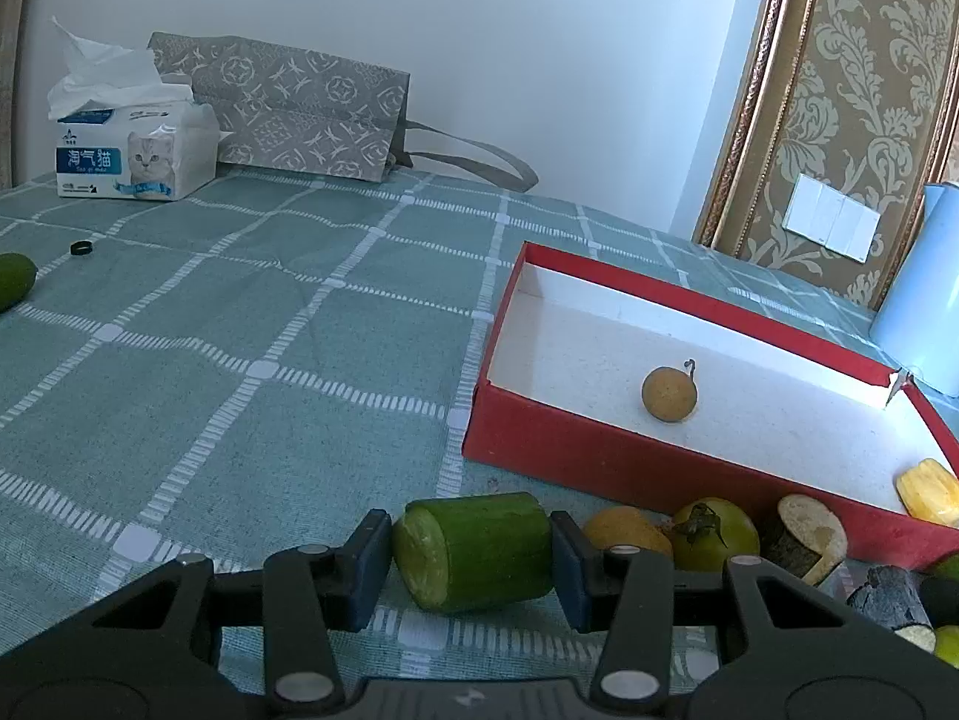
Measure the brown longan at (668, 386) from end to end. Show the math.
True size ≈ 2.7 cm
Opposite edges: (667, 366), (672, 423)
Size in pixels = √((672 − 667)² + (423 − 366)²) = 57 px
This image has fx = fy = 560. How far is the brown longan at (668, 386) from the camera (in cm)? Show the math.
Depth = focal length × true size ÷ size in pixels = 560 × 2.7 ÷ 57 = 26.5 cm
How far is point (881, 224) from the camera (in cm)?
68.2
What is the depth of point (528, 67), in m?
0.71
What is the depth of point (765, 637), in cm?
6.5
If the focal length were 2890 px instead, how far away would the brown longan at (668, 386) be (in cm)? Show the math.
Depth = focal length × true size ÷ size in pixels = 2890 × 2.7 ÷ 57 = 136.9 cm
